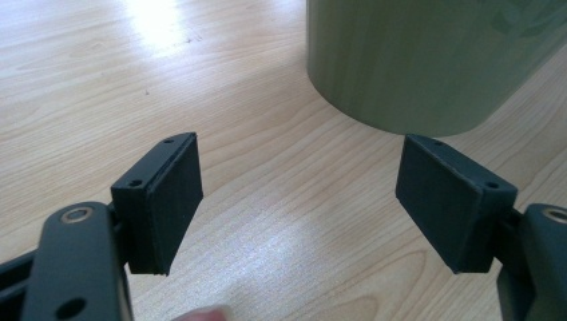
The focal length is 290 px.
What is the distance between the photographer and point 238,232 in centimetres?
16.0

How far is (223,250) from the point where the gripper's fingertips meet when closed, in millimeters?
78

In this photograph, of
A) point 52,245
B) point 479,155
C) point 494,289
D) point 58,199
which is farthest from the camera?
point 479,155

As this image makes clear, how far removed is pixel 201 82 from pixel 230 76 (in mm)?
24

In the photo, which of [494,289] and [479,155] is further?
[479,155]

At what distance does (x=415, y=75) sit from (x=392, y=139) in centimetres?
5.1

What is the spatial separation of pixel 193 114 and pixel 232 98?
3.3 centimetres

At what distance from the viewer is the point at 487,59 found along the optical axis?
0.153 m

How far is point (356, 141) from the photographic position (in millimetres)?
203

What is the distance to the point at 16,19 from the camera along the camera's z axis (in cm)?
28.6

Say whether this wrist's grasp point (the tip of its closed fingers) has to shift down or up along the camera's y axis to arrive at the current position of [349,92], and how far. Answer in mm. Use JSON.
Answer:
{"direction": "up", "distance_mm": 42}

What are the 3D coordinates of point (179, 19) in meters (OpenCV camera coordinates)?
(-0.106, -0.145, 0.296)

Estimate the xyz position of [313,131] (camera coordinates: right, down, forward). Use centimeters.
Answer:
(2.1, -2.1, 20.7)

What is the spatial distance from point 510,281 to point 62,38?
359mm

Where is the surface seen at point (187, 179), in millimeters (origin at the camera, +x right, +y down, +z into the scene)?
(-32, 7, 98)

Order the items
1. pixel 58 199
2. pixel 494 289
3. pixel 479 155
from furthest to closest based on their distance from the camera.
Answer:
pixel 479 155
pixel 58 199
pixel 494 289

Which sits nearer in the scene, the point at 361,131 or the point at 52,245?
the point at 52,245

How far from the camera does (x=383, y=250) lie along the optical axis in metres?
0.156

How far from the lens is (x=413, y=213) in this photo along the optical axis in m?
0.101

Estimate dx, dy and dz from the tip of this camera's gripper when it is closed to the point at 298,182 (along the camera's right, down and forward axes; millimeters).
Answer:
(5, 18, 73)

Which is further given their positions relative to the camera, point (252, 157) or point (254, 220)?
point (252, 157)

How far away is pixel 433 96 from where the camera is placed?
0.579ft

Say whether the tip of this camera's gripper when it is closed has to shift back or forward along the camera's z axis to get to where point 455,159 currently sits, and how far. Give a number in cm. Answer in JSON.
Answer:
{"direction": "back", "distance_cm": 2.2}

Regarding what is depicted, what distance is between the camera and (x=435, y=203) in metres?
0.089

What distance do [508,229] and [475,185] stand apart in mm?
13

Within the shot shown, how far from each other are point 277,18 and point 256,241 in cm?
24.4

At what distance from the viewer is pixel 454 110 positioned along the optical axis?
0.607 ft
